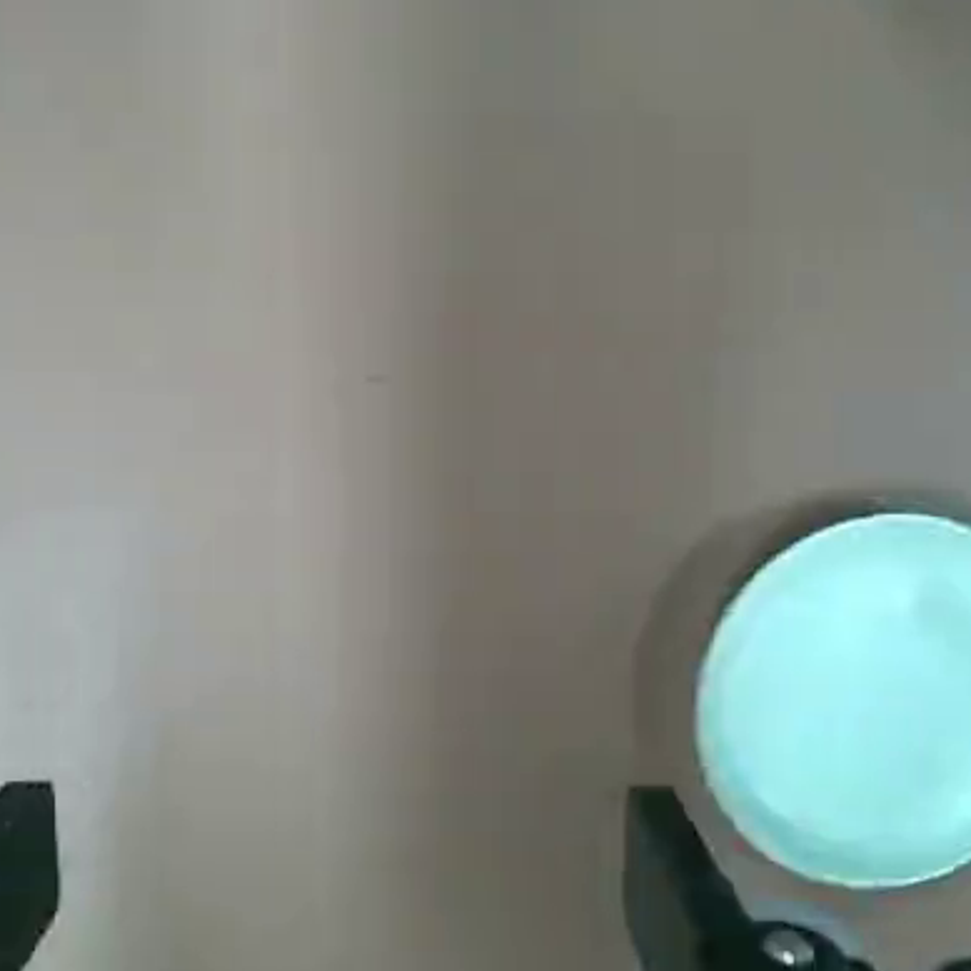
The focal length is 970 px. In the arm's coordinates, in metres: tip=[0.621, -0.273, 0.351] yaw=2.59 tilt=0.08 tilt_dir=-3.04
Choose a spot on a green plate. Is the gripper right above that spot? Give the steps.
Green plate: at (879, 697)
Spot straight below the gripper: (349, 535)
Error right in the picture ≈ 0.280 m
Error up in the picture ≈ -0.090 m
Picture right, in the arm's axes = (cos(yaw), sin(yaw)) = (cos(2.59), sin(2.59)) = (-0.852, 0.524)
Picture up, in the arm's axes = (-sin(yaw), cos(yaw)) = (-0.524, -0.852)
Move = error right × picture right + error up × picture up = 0.280 × (-0.852, 0.524) + (-0.090) × (-0.524, -0.852) = (-0.191, 0.223) m
Goal = tip + move = (0.621, -0.273) + (-0.191, 0.223) = (0.430, -0.050) m
Length of the move = √((-0.191)² + 0.223²) = 0.294 m
Lined up (within 0.02 m)? 0.294 ≥ 0.02, so no
